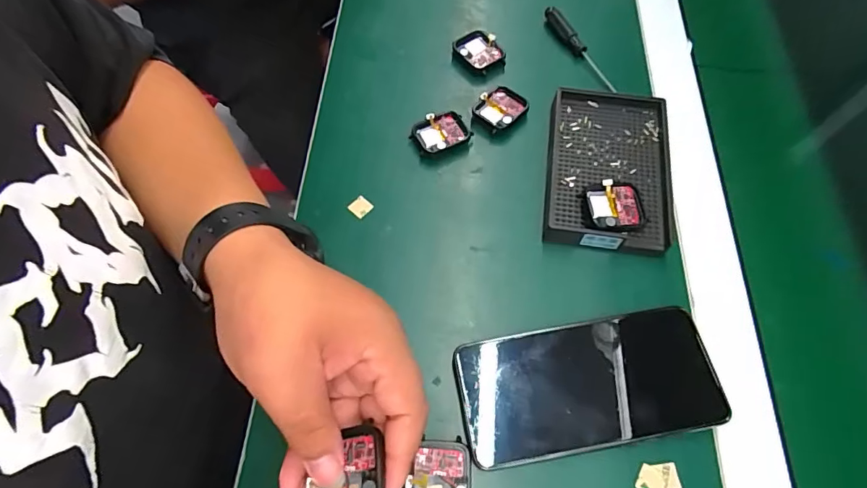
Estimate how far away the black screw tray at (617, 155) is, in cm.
37.5
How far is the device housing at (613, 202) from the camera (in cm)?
34.5
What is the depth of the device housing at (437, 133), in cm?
39.8
